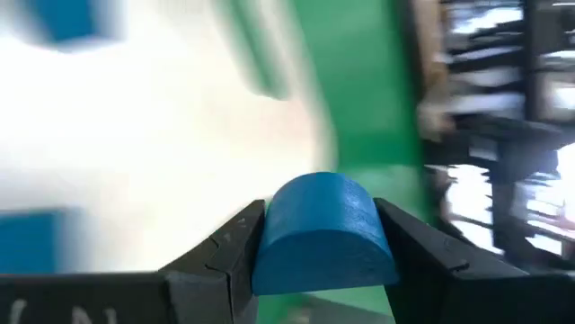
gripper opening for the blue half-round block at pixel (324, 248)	0.033 m
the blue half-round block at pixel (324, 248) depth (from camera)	0.075 m
